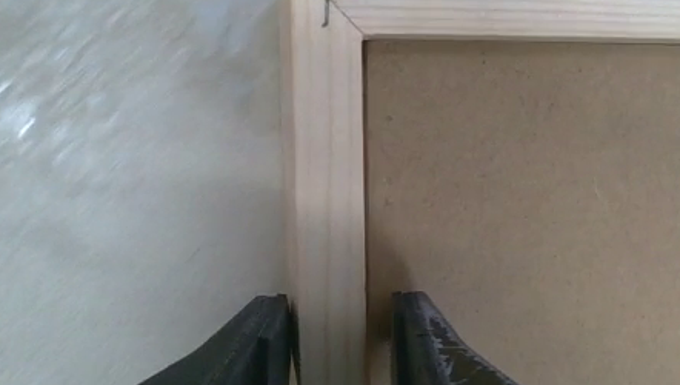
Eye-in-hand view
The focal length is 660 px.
Operator: Is the separation between pixel <76, 154> and the camera under 70 millimeters? (yes/no)
Robot: no
Operator: Distance, pixel <494, 171> to pixel <403, 2>? Measure in millimeters.
Robot: ~44 millimeters
Operator: Give the range difference of pixel <605, 257> relative to pixel <403, 2>. Measure in millimeters.
Robot: ~22 millimeters
Operator: Need depth of pixel <588, 51> from the camera. Measure in millimeters.
Robot: ~154 millimeters
Operator: What's the camera's distance to pixel <126, 34>? Measure in millimeters.
Robot: ~143 millimeters
Operator: How much distance separates the camera from pixel <494, 171>? Measure in millimeters.
Robot: ~153 millimeters
Operator: At what distance from the camera does pixel <385, 276> appear? Measure in millimeters.
Robot: ~151 millimeters
